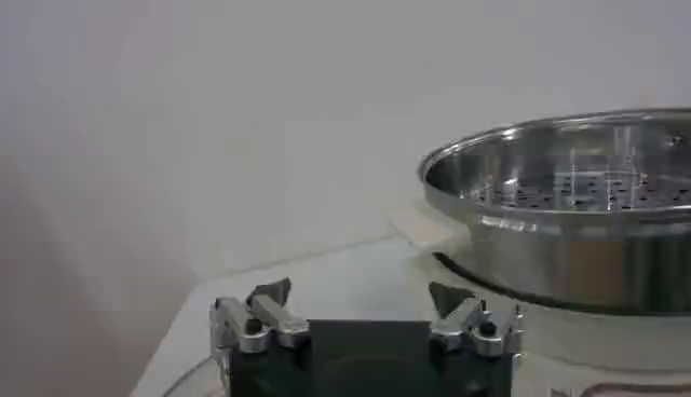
<question>Need to know the nearer one: point (172, 241) or point (472, 182).</question>
<answer>point (472, 182)</answer>
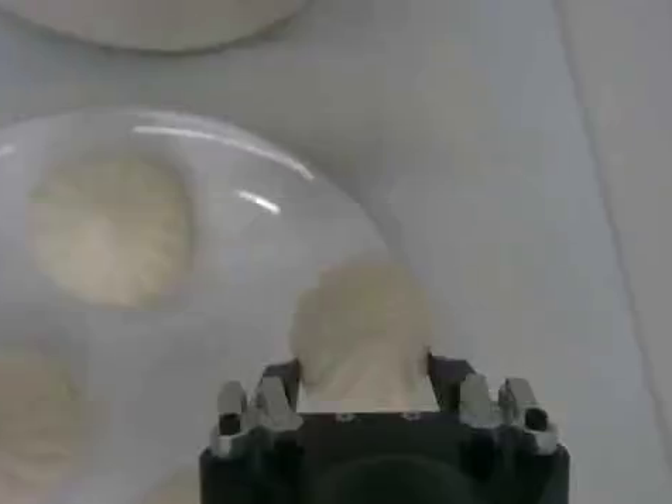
<question>Need to know the nearer one: point (290, 137) or point (38, 261).</question>
<answer>point (38, 261)</answer>
